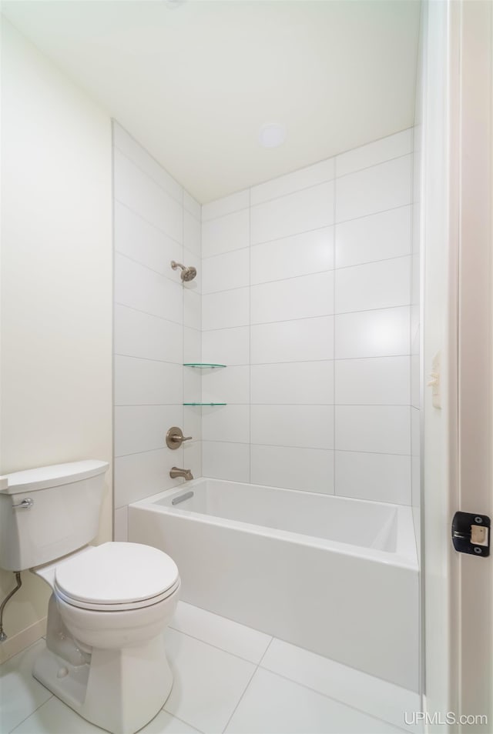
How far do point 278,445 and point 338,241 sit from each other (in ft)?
4.44

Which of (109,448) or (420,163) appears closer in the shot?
(420,163)

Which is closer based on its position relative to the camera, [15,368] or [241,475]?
[15,368]

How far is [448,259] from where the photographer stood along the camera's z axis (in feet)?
1.69

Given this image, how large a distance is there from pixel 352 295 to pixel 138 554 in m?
1.70

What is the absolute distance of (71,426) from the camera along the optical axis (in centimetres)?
142

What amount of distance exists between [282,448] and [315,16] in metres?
2.09

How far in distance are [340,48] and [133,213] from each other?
1268 millimetres

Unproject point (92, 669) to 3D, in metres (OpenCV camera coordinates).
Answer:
(-0.50, 0.98, 0.99)

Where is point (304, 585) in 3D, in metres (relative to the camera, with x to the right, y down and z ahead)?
(0.23, 0.88, 1.24)

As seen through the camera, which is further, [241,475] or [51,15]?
[241,475]

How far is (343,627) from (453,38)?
65.9 inches

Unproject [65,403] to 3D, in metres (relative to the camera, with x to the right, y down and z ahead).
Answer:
(-0.83, 0.17, 1.40)

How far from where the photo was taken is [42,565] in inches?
46.1

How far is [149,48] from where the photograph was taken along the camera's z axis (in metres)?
1.33

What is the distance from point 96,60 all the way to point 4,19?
0.33 meters

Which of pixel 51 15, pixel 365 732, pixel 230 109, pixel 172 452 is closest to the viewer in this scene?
pixel 365 732

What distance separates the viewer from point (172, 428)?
6.61 ft

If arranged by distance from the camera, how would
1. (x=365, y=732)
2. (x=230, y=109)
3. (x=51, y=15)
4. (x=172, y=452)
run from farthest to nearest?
(x=172, y=452) → (x=230, y=109) → (x=51, y=15) → (x=365, y=732)

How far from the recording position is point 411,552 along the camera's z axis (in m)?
1.17

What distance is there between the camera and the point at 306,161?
1.98 m

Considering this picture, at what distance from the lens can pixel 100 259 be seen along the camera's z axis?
1607 millimetres

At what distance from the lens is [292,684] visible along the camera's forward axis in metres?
1.10
